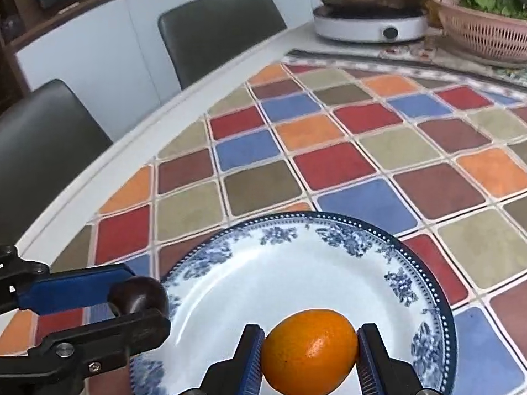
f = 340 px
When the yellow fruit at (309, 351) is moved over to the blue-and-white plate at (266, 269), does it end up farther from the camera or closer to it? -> farther
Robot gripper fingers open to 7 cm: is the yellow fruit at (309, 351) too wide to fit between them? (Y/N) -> N
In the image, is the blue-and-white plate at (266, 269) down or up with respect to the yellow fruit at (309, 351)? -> up
